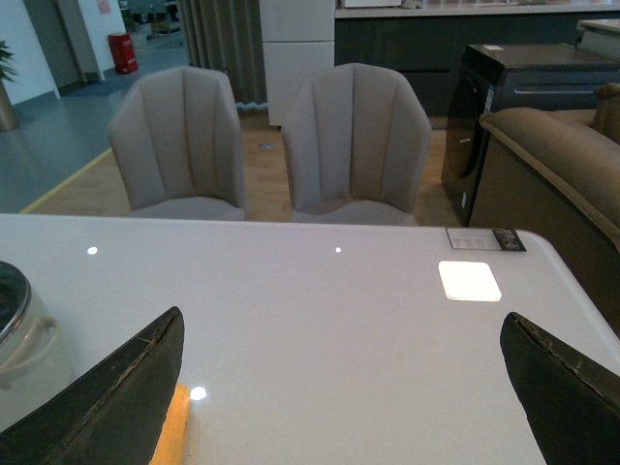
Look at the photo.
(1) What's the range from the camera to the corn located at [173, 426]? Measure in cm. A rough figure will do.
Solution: 40cm
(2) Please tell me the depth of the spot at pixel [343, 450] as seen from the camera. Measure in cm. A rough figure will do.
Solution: 42cm
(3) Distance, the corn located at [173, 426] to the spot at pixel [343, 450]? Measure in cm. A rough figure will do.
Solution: 18cm
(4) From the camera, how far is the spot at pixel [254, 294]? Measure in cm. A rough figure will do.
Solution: 64cm
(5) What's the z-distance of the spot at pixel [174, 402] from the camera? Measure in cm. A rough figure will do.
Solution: 42cm
